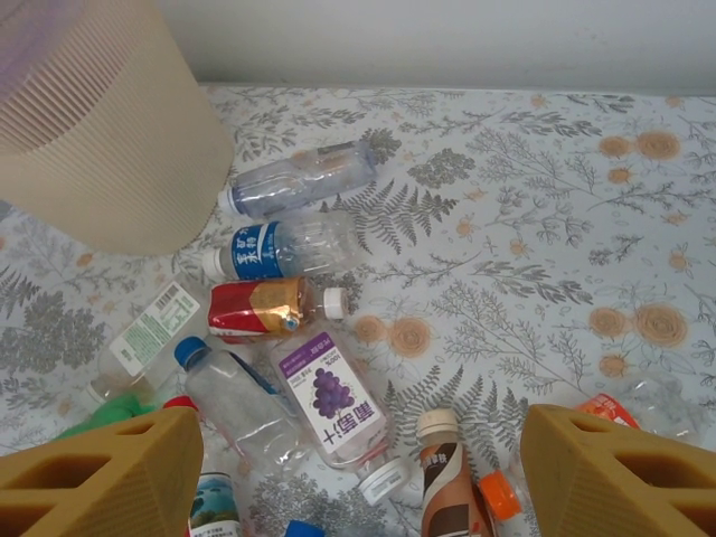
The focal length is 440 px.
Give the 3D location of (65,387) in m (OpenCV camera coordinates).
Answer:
(-0.327, 0.134, 0.486)

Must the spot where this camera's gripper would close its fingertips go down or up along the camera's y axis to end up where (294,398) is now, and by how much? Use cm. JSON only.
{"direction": "down", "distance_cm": 7.9}

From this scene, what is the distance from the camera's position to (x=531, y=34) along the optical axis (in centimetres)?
52.3

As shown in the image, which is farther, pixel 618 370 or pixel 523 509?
pixel 618 370

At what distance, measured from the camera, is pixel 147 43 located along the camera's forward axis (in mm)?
410

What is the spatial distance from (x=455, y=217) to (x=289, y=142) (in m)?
0.253

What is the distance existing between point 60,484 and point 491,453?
0.348 metres

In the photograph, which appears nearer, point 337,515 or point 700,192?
point 337,515

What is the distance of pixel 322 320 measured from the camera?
0.413 m

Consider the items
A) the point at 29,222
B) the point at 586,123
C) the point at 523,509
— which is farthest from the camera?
the point at 29,222

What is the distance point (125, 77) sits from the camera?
0.390 meters

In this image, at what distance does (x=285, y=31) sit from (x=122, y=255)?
38.0cm

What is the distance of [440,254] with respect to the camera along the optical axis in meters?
0.456

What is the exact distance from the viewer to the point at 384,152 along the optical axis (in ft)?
1.762

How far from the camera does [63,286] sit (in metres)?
0.557

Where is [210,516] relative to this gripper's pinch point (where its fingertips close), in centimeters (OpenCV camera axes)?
(-11.2, 15.3, 23.6)

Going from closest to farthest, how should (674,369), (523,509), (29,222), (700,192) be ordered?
(523,509) < (674,369) < (700,192) < (29,222)

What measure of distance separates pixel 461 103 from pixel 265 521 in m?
0.500

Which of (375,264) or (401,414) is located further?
(375,264)

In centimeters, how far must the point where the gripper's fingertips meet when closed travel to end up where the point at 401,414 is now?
31.4

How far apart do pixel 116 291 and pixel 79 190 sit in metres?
0.155

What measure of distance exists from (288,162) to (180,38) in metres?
0.372

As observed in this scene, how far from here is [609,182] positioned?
44.8 cm

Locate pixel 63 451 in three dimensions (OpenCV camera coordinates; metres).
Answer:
(-0.049, 0.030, 0.072)

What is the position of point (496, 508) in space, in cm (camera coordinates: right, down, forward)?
(9.6, 16.9, 30.6)

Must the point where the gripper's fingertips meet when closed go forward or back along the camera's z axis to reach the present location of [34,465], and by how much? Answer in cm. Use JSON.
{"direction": "back", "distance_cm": 2.6}

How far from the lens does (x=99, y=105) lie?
373 mm
